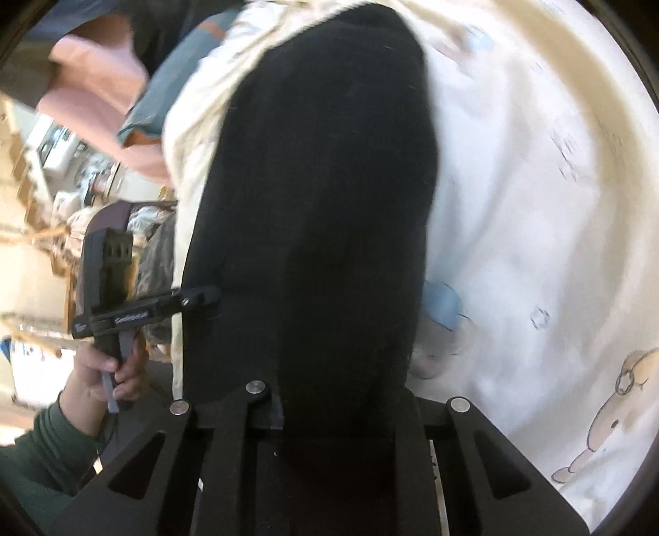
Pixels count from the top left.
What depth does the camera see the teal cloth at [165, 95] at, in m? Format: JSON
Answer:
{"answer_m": 0.381}
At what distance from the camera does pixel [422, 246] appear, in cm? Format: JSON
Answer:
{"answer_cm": 11.2}
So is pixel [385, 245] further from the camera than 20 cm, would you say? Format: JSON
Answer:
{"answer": false}
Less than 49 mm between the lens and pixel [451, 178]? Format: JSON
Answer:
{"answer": false}
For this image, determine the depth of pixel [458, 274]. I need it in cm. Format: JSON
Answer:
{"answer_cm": 10.2}
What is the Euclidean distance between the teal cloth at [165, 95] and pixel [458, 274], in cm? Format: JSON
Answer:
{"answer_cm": 63.2}
